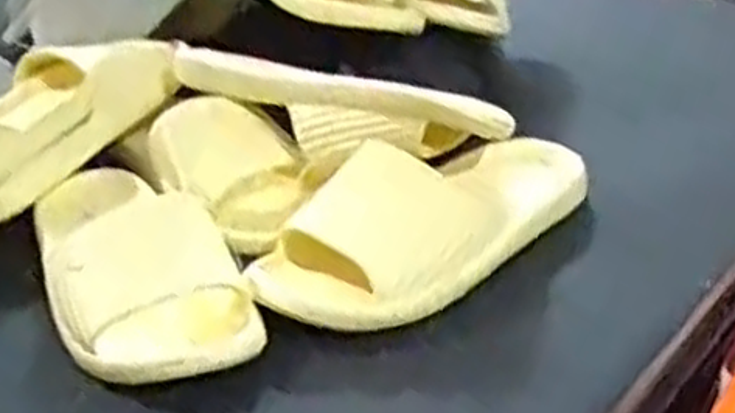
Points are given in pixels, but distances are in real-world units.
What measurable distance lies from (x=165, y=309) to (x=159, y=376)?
0.041m

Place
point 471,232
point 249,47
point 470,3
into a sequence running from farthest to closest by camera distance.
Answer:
point 249,47, point 470,3, point 471,232

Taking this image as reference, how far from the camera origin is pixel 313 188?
2.248 feet

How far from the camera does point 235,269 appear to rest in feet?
2.081

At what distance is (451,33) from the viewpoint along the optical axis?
91.0cm

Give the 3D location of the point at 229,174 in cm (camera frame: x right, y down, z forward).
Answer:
(-9.5, -2.2, 74.6)

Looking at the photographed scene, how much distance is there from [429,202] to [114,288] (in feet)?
0.613

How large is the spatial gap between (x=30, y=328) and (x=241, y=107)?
21.1cm

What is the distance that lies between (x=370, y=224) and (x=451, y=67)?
32.5 centimetres

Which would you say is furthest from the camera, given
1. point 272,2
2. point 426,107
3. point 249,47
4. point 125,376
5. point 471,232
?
point 249,47

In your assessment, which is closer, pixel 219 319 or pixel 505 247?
pixel 219 319

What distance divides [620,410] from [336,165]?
241 mm

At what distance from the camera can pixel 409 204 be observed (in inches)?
25.18

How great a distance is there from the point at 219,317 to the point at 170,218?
87mm

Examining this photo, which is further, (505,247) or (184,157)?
(184,157)

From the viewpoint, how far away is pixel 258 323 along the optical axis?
60.2 cm

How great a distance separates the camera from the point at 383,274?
2.033 feet

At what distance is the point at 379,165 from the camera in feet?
2.162

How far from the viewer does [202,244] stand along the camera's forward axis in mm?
634

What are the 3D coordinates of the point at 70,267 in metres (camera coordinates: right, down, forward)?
(-0.169, 0.035, 0.618)

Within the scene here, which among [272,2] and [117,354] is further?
[272,2]

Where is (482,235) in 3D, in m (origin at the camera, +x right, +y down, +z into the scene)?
(0.068, 0.017, 0.640)

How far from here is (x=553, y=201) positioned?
681 mm
